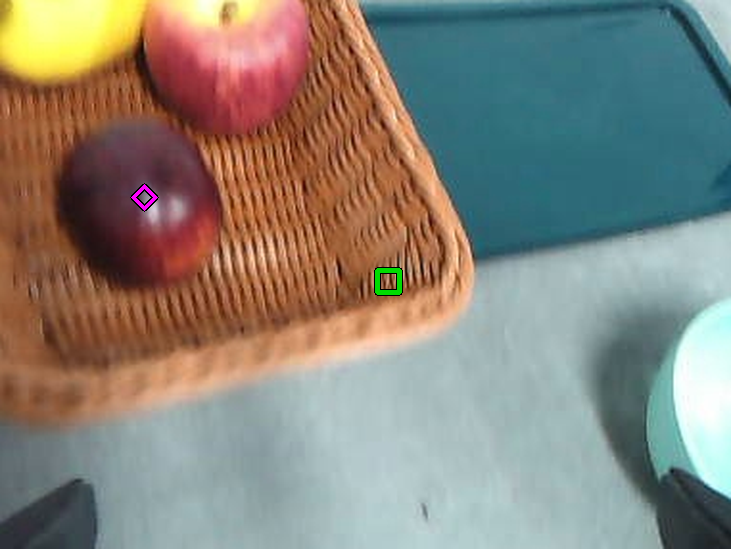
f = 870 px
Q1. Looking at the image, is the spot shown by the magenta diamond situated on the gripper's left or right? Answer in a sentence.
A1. That's left.

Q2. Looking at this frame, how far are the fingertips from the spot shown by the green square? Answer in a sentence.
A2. The gap is 9.7 in.

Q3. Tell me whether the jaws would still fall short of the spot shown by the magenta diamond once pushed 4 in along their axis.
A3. yes

